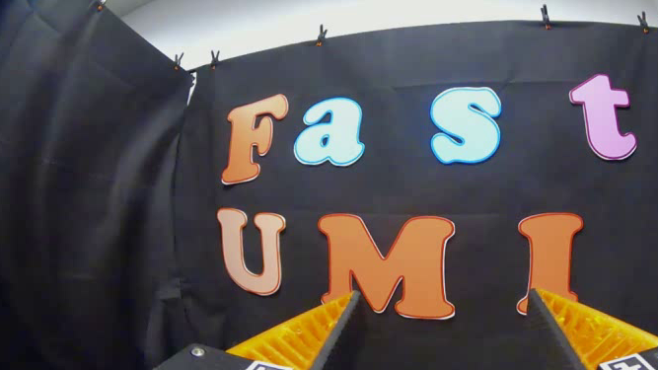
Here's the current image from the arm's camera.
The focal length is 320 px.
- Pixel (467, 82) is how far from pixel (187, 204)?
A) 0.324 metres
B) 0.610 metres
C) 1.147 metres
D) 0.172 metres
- C)
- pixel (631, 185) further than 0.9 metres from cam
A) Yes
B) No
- B)
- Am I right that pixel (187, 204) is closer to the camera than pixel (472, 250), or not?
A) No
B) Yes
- A)
